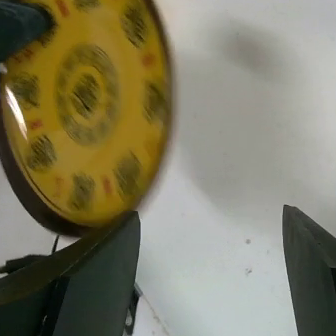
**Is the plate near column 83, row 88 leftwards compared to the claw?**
Yes

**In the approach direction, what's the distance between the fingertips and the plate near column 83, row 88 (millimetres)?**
101

